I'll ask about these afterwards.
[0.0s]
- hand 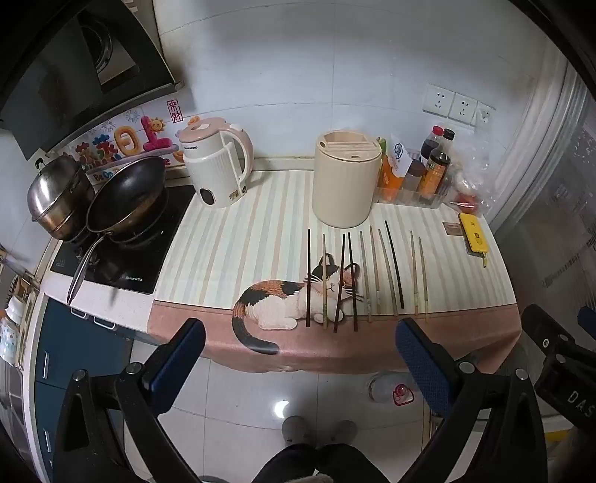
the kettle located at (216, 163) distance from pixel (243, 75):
9 inches
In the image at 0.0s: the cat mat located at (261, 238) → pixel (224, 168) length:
7 inches
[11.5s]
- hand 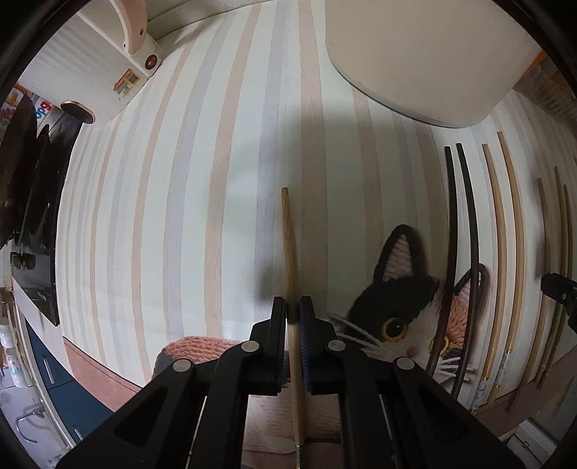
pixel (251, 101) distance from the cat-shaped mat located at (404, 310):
7 inches
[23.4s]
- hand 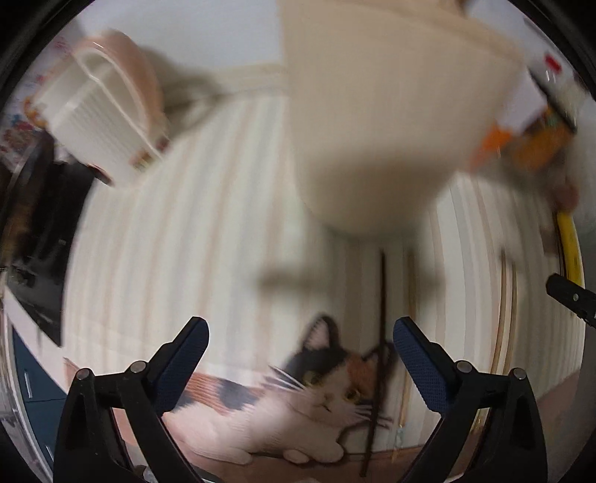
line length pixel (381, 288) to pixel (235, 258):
5 inches
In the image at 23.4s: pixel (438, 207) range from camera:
8 inches
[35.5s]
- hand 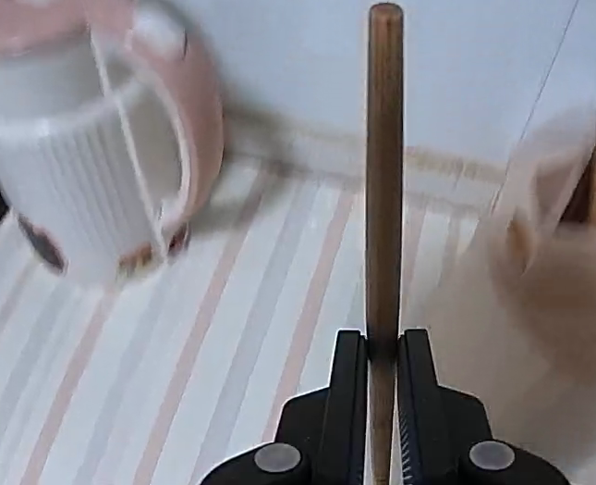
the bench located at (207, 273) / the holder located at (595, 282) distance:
11 inches
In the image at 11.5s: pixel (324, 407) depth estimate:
4 inches
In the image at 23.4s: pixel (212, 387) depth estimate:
7 inches
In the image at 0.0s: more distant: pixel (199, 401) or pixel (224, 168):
pixel (199, 401)
